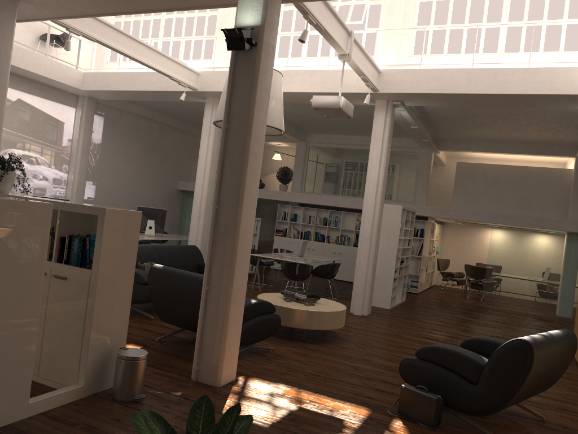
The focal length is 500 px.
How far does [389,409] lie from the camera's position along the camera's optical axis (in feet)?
18.5

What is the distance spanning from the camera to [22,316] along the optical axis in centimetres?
428

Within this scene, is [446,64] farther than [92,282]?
Yes

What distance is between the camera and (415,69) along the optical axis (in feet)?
34.9

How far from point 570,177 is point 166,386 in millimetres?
15123

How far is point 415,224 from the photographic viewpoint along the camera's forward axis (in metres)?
17.3

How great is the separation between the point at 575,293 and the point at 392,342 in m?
8.79

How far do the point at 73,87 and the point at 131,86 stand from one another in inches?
79.1

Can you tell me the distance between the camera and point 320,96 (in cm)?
871

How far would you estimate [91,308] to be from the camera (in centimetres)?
502

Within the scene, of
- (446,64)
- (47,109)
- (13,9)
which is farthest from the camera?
(47,109)

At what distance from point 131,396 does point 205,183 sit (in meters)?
8.92

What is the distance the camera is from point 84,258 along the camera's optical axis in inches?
203

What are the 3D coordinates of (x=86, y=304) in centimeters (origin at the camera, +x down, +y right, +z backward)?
(88, -205, -505)

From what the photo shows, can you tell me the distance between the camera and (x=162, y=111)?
723 inches

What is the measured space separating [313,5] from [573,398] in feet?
22.2

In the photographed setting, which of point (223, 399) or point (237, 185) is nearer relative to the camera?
point (223, 399)

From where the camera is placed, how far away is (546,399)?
22.5ft

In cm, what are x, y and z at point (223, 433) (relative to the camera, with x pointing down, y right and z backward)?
(125, -38, -288)

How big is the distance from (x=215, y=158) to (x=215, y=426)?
448 inches

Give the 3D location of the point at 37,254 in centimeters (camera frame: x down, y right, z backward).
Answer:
(32, -219, -435)

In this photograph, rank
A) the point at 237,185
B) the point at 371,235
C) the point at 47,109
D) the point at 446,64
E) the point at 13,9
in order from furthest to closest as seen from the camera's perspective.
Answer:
1. the point at 47,109
2. the point at 371,235
3. the point at 446,64
4. the point at 13,9
5. the point at 237,185

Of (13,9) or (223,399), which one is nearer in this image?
(223,399)
